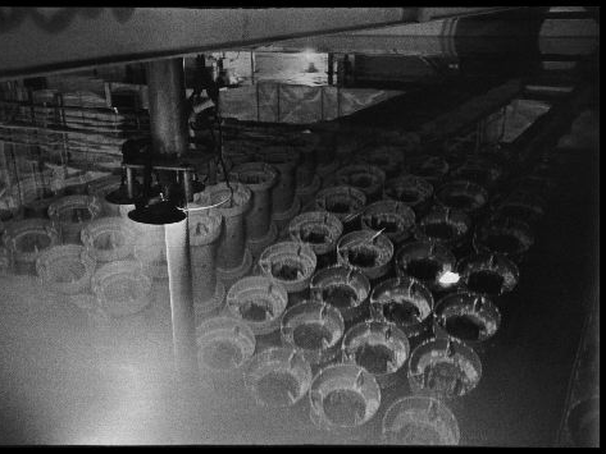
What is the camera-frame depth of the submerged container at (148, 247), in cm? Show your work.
Edges: (146, 224), (153, 279)
Physical size across the line of sight ≈ 36.6 cm
Size in pixels = √((153 − 146)² + (279 − 224)²) = 55 px
Focal length ≈ 520 px
Distance from the camera = focal length × physical size / size in pixels = 520 × 36.6 / 55 = 346.0 cm
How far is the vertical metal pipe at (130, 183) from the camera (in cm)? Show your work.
Edges: (130, 167), (130, 198)
Physical size across the line of sight ≈ 12.9 cm
Size in pixels = 198 − 167 = 31 px
Distance from the camera = focal length × physical size / size in pixels = 520 × 12.9 / 31 = 216.4 cm
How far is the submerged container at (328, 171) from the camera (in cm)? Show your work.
Edges: (337, 158), (320, 187)
Physical size across the line of sight ≈ 32.4 cm
Size in pixels = √((337 − 320)² + (187 − 158)²) = 34 px
Distance from the camera = focal length × physical size / size in pixels = 520 × 32.4 / 34 = 495.5 cm
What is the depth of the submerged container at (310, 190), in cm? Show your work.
Edges: (297, 197), (321, 179)
Physical size across the line of sight ≈ 28.6 cm
Size in pixels = √((321 − 297)² + (197 − 179)²) = 30 px
Distance from the camera = focal length × physical size / size in pixels = 520 × 28.6 / 30 = 495.7 cm
